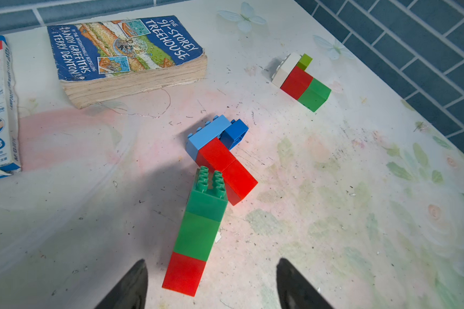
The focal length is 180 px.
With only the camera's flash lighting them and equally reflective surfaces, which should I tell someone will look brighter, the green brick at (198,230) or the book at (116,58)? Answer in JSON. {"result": "the green brick"}
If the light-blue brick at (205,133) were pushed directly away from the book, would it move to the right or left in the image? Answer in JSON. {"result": "right"}
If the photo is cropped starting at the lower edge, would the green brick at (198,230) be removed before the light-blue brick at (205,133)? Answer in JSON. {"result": "yes"}
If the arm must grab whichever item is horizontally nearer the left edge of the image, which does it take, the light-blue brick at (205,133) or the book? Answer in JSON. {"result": "the book"}
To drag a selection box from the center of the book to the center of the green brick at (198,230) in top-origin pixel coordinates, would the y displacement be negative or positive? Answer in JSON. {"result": "positive"}
